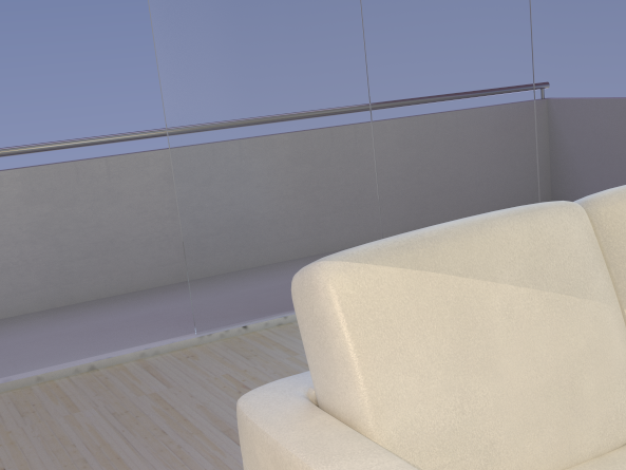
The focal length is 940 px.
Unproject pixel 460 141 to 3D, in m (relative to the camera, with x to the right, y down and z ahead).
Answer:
(0.75, -0.47, 4.71)

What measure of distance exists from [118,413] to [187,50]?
5.11 feet

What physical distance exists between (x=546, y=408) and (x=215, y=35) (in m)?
2.78

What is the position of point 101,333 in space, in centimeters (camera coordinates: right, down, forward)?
(-98, 46, 441)

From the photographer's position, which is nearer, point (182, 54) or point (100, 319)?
point (182, 54)

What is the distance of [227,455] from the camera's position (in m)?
2.93

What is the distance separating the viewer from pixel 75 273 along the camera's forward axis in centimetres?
504

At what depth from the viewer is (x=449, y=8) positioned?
4.59 meters

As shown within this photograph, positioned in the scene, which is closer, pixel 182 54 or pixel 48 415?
pixel 48 415

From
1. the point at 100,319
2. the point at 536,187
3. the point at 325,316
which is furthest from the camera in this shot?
the point at 536,187

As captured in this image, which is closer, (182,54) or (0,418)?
(0,418)

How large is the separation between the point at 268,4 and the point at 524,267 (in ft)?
8.86

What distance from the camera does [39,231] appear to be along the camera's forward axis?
4.93 metres

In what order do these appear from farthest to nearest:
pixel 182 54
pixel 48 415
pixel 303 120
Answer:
pixel 303 120 > pixel 182 54 > pixel 48 415

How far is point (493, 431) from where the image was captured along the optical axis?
1659mm

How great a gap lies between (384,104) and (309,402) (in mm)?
2952

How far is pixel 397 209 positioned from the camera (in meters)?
4.59

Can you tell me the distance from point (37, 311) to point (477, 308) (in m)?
3.72

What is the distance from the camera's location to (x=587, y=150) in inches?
201

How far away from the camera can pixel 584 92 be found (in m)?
5.04

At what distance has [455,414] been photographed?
64.3 inches

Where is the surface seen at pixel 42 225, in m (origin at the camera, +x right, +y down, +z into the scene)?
(-1.38, -0.04, 4.94)

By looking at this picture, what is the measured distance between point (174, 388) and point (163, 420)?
0.34m
